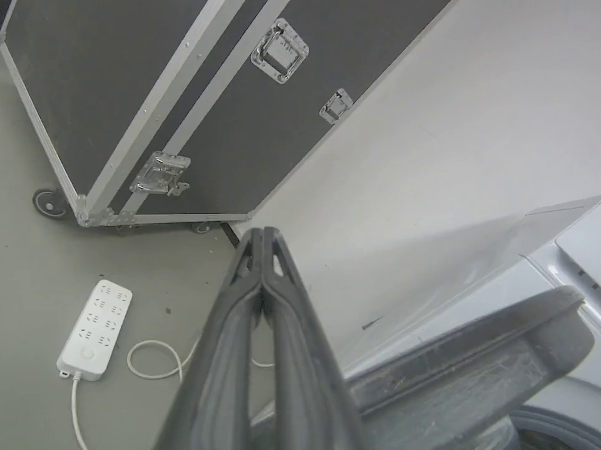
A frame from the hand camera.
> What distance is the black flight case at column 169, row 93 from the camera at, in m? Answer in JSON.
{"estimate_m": 0.63}
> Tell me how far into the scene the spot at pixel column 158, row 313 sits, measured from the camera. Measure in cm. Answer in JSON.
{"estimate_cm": 85}
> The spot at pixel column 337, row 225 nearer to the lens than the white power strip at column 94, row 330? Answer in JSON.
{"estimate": false}
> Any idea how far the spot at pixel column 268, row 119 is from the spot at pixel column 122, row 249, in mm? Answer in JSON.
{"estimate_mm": 621}
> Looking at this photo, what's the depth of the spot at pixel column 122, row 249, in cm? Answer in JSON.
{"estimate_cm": 92}
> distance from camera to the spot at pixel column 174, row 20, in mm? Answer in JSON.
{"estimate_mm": 606}
